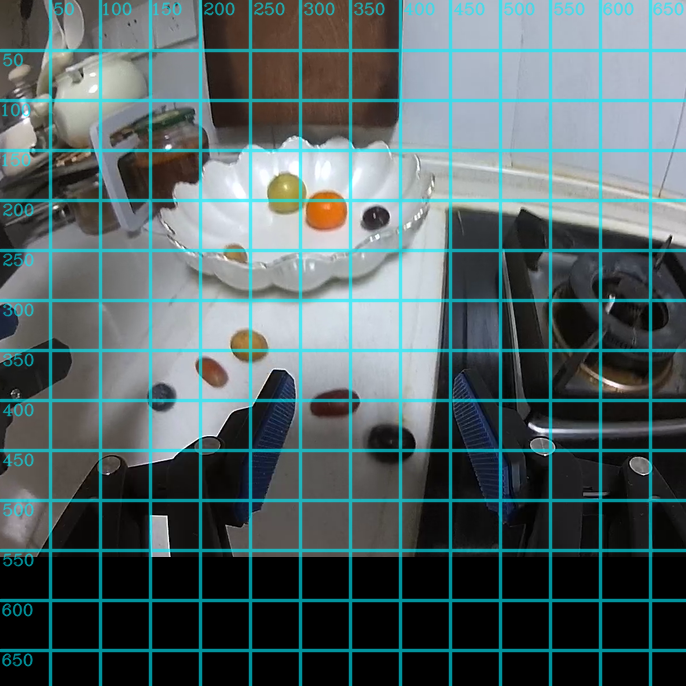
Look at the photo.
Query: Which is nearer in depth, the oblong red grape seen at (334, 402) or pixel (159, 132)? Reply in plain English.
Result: I'd say the oblong red grape seen at (334, 402).
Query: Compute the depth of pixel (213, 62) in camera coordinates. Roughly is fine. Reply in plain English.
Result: Roughly 16 in.
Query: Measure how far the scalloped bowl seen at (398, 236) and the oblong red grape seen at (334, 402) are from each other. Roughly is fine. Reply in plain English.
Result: Just about 6 in.
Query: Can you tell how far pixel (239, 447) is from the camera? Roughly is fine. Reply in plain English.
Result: Somewhere near 3 in.
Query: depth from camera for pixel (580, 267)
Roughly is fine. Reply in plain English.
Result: That's 10 in.
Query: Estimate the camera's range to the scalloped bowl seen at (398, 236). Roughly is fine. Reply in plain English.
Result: Its depth is about 11 in.
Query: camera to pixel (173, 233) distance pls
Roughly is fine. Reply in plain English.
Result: 12 in.
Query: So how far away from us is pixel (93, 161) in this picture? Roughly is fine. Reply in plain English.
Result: Somewhere near 14 in.
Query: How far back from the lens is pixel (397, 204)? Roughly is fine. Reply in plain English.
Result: I'd estimate 15 in.
